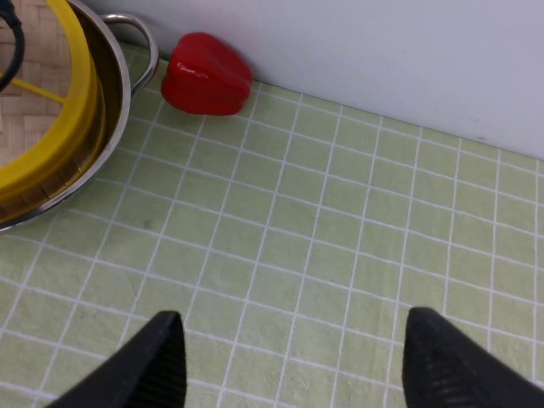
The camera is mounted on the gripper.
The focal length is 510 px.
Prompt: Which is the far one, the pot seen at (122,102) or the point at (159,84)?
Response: It would be the point at (159,84).

